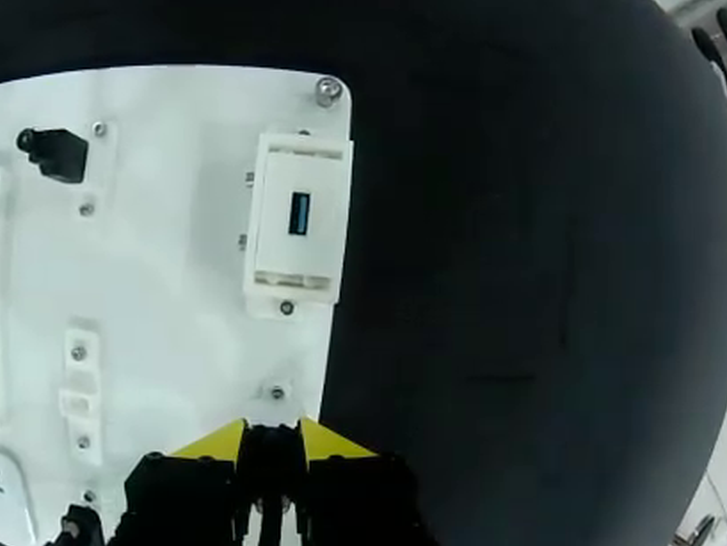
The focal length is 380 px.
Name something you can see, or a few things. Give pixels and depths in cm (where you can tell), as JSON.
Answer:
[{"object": "blue port", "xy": [301, 219], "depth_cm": 10.6}, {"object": "small dark plug", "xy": [269, 466]}]

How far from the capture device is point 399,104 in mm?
140

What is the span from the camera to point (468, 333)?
14.9 cm

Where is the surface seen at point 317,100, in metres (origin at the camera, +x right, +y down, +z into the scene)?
(-0.015, -0.063, 0.127)

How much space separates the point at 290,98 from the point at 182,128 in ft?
0.134

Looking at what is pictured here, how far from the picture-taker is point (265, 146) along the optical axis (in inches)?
4.11

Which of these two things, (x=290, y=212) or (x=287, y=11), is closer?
(x=290, y=212)

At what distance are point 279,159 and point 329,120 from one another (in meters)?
0.034

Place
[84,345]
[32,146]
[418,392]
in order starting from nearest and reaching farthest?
[32,146], [84,345], [418,392]

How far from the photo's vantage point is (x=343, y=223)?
0.109 metres

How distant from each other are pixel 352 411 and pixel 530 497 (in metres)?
0.119

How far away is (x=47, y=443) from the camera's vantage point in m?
0.105

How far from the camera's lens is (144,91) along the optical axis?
11.3cm

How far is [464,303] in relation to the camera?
0.487 feet

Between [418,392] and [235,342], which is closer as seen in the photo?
[235,342]

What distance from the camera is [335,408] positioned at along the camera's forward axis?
0.138 m

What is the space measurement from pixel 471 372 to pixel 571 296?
0.063 meters

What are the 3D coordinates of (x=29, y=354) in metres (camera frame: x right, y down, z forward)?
(-0.131, 0.032, 0.103)
